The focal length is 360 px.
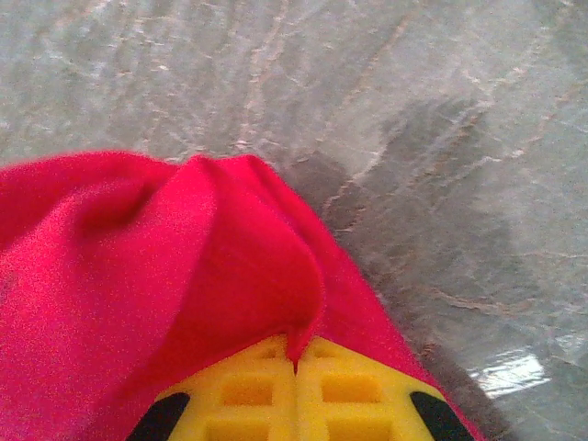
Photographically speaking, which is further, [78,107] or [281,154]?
[78,107]

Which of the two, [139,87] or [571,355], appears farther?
[139,87]

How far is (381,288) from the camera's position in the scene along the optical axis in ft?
0.395

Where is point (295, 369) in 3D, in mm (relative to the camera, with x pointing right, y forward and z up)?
(-1, 73, -31)

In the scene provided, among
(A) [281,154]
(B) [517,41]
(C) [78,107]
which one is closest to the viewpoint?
(B) [517,41]

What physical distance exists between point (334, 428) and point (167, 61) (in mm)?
129

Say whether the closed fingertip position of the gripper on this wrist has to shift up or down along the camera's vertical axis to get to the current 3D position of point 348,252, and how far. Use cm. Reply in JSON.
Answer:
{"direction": "up", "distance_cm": 2.3}

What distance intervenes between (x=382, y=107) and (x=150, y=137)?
0.089 meters

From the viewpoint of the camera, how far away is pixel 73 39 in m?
0.143

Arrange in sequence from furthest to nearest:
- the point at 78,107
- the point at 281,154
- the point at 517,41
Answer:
the point at 78,107
the point at 281,154
the point at 517,41

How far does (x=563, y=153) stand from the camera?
0.097m

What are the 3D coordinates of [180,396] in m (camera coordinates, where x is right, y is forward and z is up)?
(-0.021, 0.063, -0.032)

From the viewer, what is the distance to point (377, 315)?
4.37 inches

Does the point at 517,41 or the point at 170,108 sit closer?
the point at 517,41

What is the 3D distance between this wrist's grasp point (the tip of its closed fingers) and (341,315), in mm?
19

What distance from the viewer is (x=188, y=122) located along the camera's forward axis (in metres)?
0.133

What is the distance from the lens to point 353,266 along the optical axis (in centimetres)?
11.8

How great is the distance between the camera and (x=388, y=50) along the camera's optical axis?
106 millimetres

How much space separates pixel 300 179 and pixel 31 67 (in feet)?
0.425

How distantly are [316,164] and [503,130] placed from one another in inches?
2.19

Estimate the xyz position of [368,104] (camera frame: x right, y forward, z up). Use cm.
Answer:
(2.2, 11.1, 3.5)

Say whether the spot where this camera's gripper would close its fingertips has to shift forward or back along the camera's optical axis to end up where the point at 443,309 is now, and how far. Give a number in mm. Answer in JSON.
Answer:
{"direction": "forward", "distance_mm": 22}

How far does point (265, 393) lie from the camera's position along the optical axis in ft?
0.230

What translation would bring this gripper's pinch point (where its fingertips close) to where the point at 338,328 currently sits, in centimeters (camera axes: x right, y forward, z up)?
(1.1, 1.0, 0.3)

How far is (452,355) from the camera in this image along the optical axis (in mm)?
117

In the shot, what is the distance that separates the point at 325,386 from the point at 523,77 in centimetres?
9.4

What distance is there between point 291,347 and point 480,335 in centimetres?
6.8
